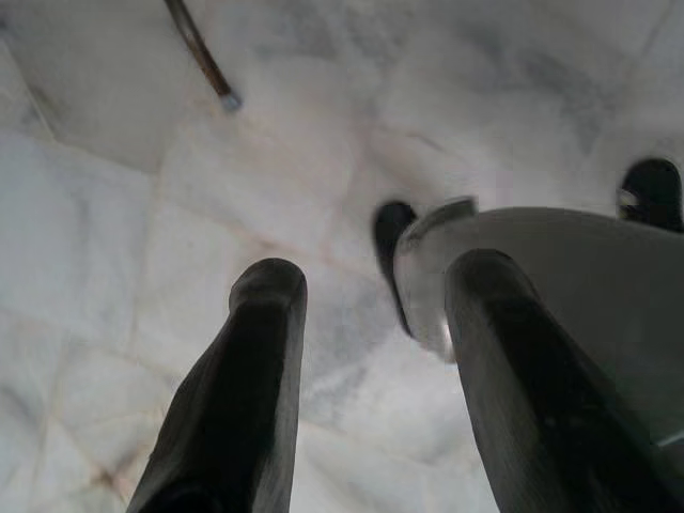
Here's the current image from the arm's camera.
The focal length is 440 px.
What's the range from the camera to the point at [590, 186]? ~21.8 inches
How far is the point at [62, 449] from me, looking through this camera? ~26.6 inches
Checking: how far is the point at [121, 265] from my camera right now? ~24.6 inches
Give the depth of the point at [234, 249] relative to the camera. ~23.8 inches
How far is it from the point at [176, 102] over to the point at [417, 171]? ~13.1 inches
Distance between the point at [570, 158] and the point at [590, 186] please ~1.7 inches
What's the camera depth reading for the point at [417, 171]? ~22.3 inches
